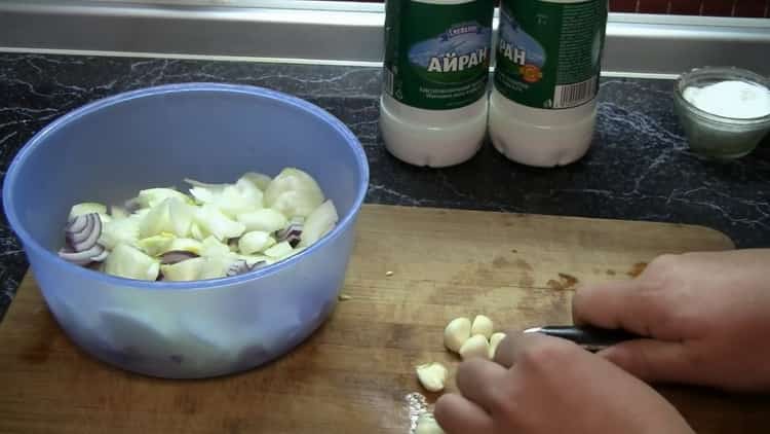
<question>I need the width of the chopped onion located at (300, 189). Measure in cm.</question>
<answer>4.2 centimetres</answer>
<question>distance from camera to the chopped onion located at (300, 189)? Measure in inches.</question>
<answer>41.4 inches</answer>
